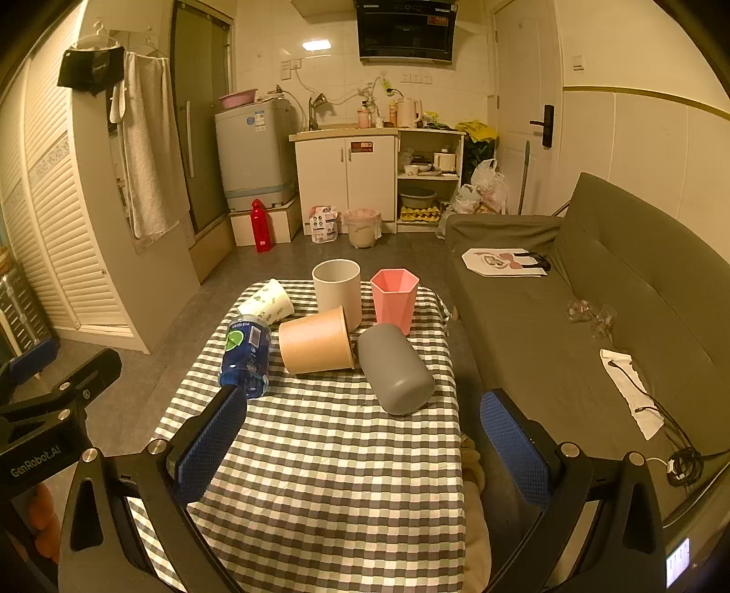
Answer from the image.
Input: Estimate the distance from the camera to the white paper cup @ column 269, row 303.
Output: 44.0 cm.
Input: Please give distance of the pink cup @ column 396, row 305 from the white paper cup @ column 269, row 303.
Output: 20.4 cm.
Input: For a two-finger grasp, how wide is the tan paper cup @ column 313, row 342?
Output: 9.0 cm.
